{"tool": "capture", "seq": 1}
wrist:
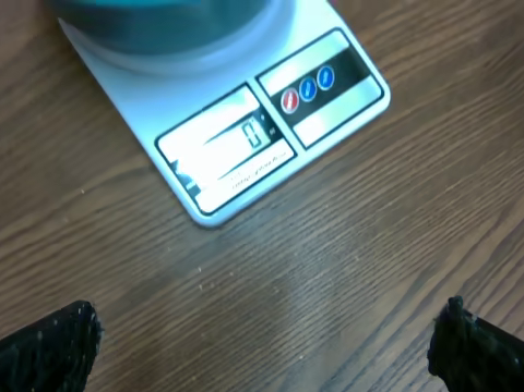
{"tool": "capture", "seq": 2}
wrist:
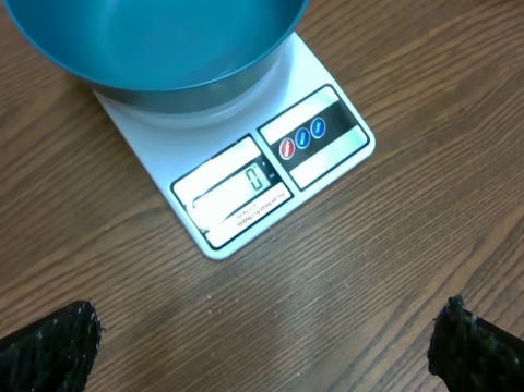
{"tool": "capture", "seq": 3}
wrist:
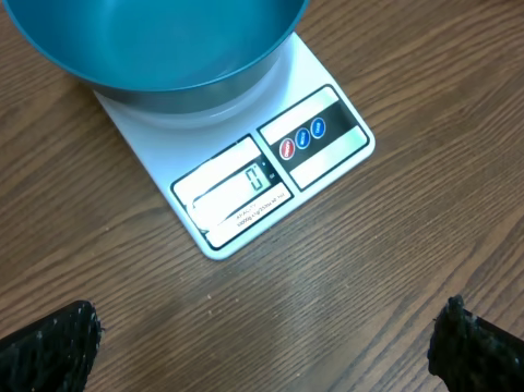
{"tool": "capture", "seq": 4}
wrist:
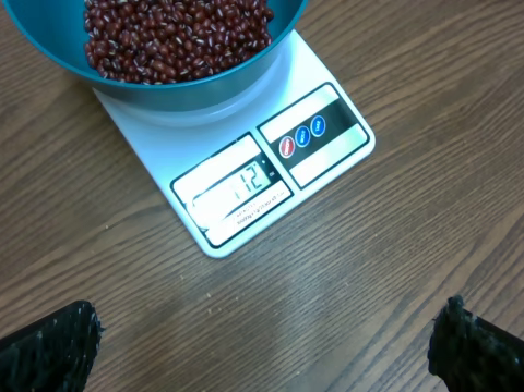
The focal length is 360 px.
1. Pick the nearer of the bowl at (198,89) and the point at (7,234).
the bowl at (198,89)
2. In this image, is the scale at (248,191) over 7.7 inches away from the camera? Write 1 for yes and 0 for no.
1
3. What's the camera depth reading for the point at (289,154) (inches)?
10.0 inches
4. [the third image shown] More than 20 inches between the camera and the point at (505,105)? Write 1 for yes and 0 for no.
0
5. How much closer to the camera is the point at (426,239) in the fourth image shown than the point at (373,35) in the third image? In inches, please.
1.6 inches
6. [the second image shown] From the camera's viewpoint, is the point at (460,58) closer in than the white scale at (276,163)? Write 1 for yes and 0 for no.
0
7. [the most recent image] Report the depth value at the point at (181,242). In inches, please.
10.0 inches
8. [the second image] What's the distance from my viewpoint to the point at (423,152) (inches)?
11.0 inches
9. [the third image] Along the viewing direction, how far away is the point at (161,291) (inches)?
9.7 inches
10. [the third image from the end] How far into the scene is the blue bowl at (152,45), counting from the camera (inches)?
9.7 inches
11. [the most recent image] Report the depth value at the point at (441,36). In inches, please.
12.0 inches
